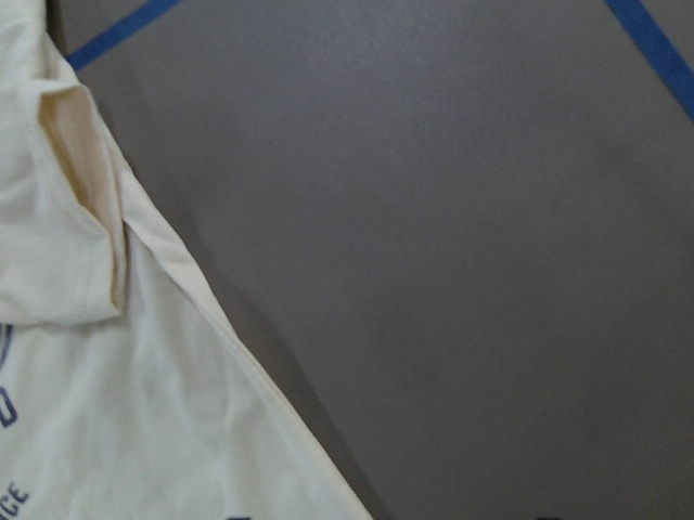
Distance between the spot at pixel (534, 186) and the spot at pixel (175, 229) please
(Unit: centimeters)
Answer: About 14.3 centimeters.
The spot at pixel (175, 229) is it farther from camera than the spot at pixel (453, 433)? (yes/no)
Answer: Yes.
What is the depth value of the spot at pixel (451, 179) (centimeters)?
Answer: About 18.8 centimeters.
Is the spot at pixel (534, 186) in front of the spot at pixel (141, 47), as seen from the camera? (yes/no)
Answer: Yes.
